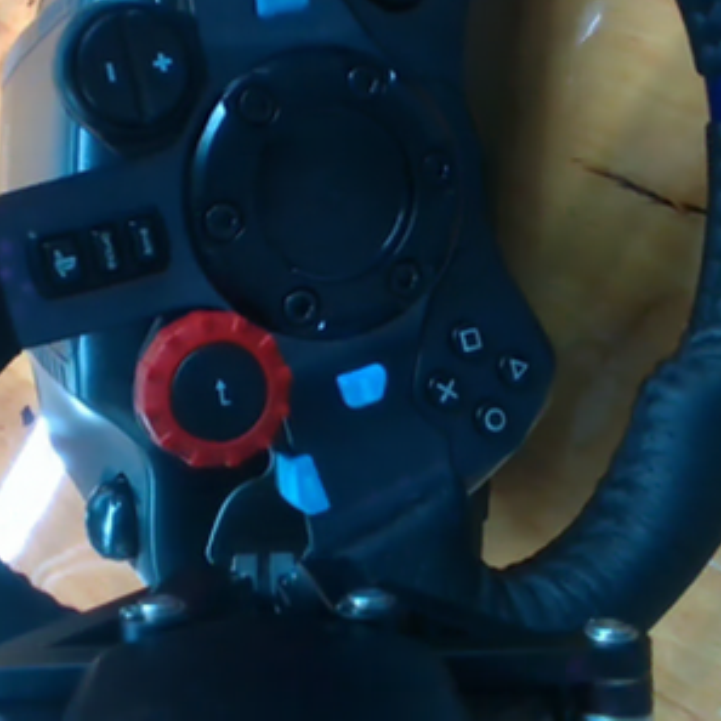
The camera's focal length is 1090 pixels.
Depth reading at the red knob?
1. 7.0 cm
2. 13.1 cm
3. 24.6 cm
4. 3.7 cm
3
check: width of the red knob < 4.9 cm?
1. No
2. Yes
2
